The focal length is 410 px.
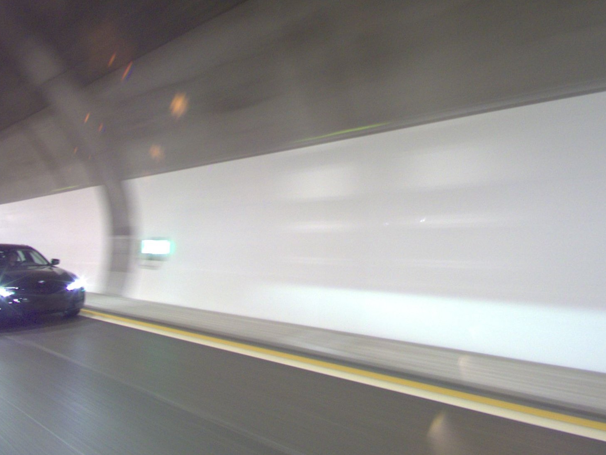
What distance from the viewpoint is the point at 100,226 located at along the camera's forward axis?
458 inches

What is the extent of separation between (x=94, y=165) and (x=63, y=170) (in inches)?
71.1

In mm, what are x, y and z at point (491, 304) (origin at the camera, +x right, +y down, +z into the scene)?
(2393, 964, 5500)

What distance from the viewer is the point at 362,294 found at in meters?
6.56

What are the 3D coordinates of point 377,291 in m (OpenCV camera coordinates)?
(1.12, 0.95, 6.42)

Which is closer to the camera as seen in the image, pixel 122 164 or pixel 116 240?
pixel 122 164

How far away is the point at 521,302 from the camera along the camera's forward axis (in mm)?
5329

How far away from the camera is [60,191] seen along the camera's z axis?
12570 millimetres

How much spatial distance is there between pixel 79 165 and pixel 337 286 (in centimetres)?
867

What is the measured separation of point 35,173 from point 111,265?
5016 mm

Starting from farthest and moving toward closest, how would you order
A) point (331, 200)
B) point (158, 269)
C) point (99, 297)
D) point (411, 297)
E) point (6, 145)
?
point (6, 145) → point (99, 297) → point (158, 269) → point (331, 200) → point (411, 297)

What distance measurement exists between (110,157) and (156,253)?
9.31ft

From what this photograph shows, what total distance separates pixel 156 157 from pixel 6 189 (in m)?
9.90

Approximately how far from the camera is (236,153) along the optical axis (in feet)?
26.3

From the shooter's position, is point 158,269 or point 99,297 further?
point 99,297

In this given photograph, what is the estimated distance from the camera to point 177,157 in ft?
29.4

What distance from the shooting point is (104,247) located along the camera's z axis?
1152 centimetres

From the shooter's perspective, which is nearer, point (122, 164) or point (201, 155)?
point (201, 155)

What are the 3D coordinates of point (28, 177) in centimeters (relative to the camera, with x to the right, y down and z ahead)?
(-940, -168, 1345)

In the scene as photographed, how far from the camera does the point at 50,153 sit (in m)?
11.8

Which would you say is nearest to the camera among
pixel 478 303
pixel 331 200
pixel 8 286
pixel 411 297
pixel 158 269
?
pixel 478 303

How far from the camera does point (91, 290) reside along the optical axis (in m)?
11.4

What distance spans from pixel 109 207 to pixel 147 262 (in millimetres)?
2302
